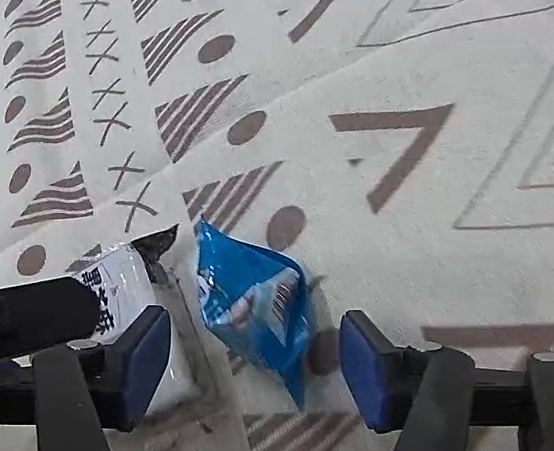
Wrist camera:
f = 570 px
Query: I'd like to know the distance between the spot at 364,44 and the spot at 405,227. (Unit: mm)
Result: 76 millimeters
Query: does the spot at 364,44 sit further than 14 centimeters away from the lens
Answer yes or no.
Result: yes
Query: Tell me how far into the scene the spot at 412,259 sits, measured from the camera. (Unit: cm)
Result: 18.1 centimeters
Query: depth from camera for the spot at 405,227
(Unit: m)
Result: 0.186 meters
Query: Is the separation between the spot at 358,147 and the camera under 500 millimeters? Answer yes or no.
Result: yes
